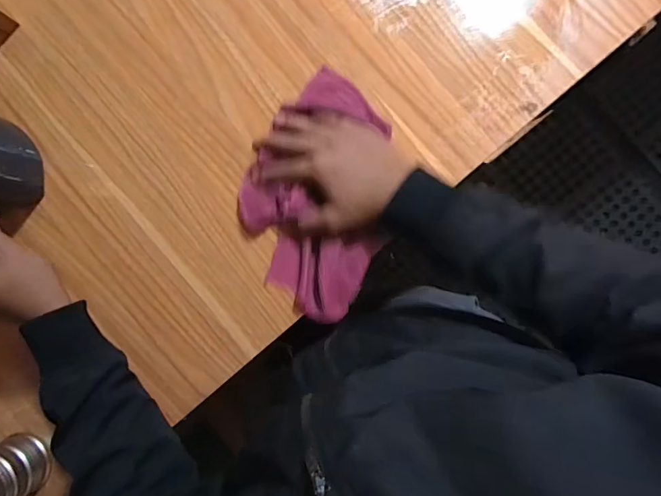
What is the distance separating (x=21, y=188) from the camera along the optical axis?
47.6 cm

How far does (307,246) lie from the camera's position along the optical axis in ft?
1.51

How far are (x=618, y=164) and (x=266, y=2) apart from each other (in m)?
1.35

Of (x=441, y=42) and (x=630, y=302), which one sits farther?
(x=441, y=42)

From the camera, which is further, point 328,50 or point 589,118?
point 589,118

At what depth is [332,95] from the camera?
46.8cm

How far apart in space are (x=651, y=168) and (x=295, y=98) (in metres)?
1.41

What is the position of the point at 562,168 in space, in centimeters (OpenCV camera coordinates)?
(71.8, -24.5, 141.8)

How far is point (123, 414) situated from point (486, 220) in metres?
0.38

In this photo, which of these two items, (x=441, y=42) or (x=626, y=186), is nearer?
(x=441, y=42)

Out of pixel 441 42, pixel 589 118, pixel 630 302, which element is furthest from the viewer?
pixel 589 118

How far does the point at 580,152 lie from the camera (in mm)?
1419

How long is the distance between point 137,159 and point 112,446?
0.31m

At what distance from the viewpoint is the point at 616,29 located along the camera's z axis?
45.5cm

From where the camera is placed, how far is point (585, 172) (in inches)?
55.96

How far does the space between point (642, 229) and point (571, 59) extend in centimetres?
122.1

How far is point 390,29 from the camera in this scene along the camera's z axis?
471 millimetres

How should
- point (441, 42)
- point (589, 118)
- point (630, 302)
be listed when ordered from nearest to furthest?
point (630, 302) < point (441, 42) < point (589, 118)

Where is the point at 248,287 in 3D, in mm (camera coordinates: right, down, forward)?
(-94, 46, 477)

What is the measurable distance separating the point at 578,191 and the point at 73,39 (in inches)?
55.91

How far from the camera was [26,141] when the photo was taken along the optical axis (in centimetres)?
49.0

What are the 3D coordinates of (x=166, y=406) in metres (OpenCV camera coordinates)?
(-0.193, 0.187, 0.476)

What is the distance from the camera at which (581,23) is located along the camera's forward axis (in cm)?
45.8
